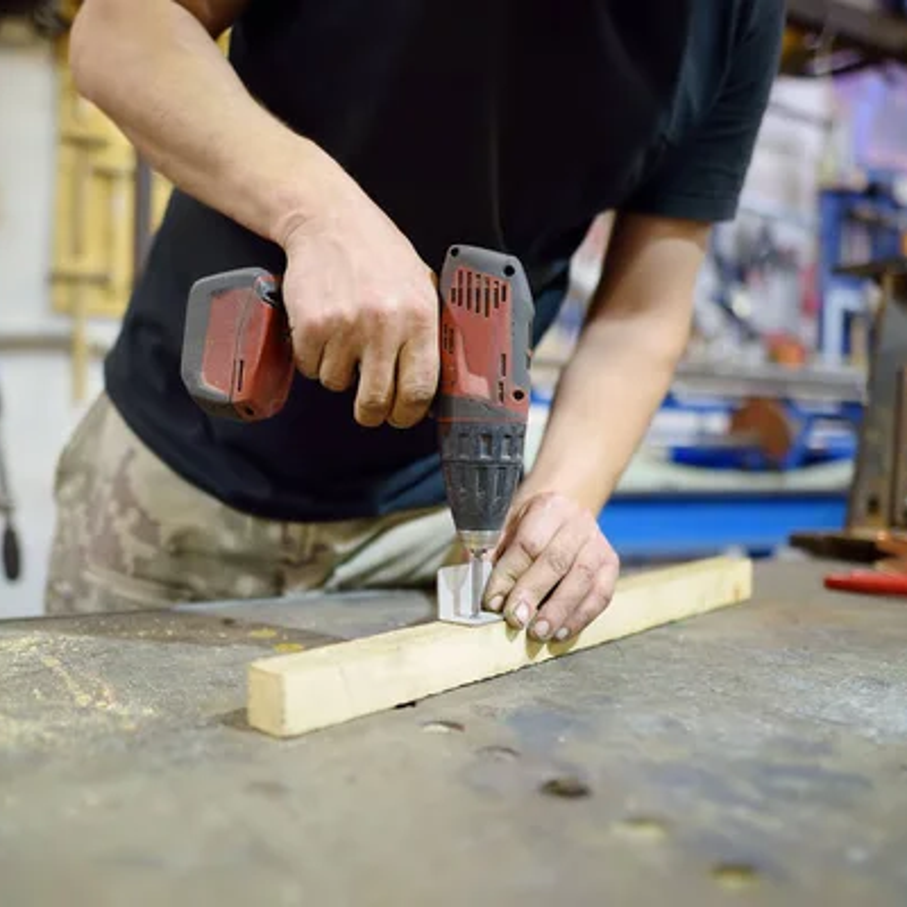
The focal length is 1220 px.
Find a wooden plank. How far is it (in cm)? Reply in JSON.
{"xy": [465, 649], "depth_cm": 83.4}
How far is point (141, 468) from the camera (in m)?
1.130
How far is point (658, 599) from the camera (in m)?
1.017
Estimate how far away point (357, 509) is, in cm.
113.1
